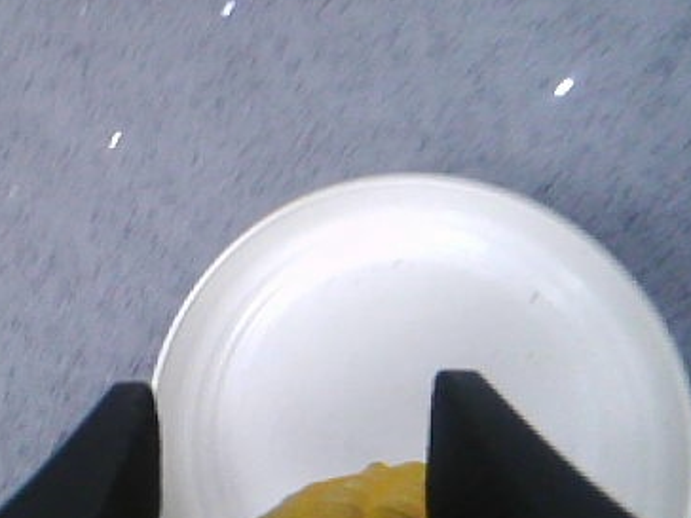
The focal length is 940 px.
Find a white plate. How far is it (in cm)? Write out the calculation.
Pixel: (306, 348)
Endpoints: (154, 382), (675, 352)
Size in the image = √((675 − 154)² + (382 − 352)²) = 522 px
True size ≈ 19.1 cm
Distance from the camera = focal length × true size / size in the image = 940 × 19.1 / 522 = 34.4 cm
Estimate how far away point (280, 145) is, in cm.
41.6
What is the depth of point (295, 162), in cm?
41.1
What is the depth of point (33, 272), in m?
0.420
